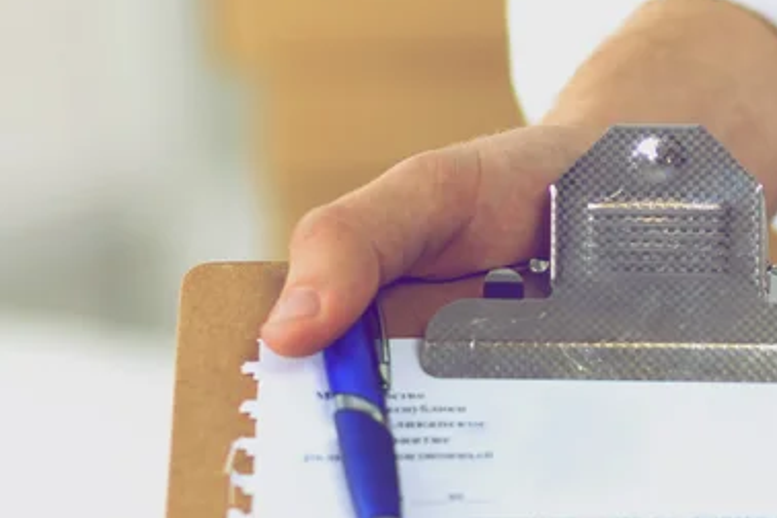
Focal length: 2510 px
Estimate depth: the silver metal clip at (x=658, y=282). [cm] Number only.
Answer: 66.6
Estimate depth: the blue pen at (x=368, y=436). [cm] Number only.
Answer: 62.5
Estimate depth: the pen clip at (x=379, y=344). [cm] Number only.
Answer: 65.7
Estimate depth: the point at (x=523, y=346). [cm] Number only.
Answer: 65.2
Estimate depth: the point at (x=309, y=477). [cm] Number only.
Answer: 63.1
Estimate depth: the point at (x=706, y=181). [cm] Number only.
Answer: 66.7
